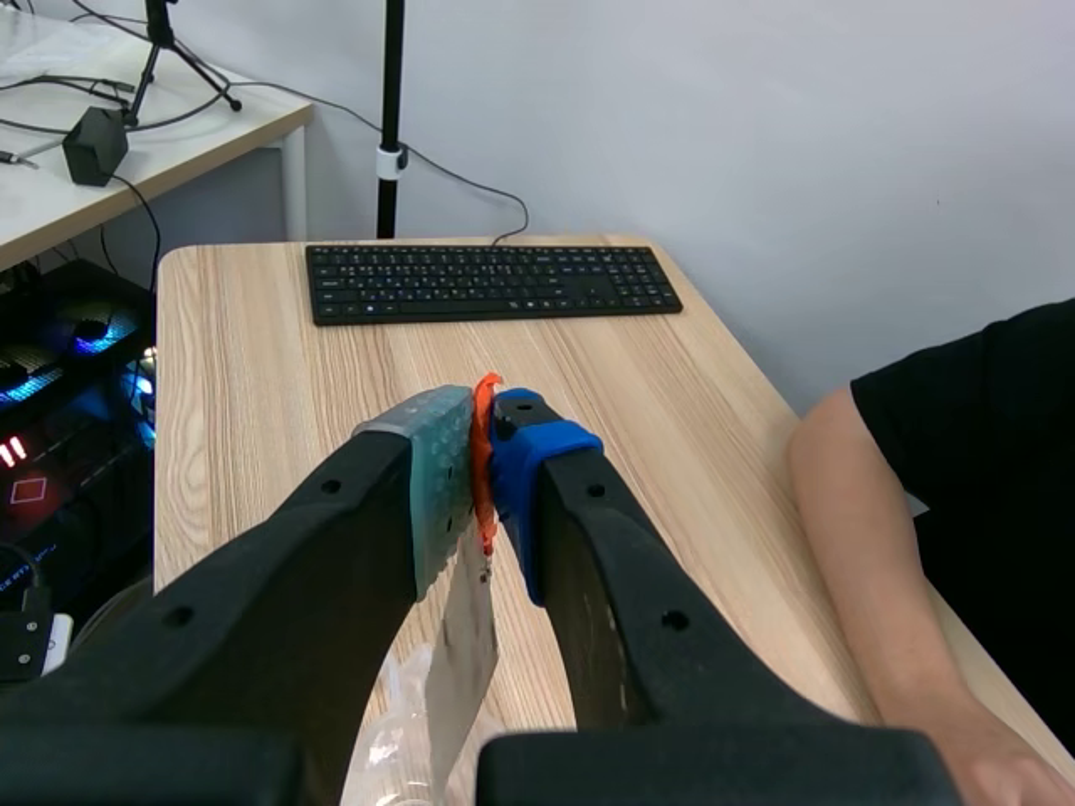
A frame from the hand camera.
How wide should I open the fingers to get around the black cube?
That'd be about 6.8 centimeters.

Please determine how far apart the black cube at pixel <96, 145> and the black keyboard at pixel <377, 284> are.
34.6 centimeters

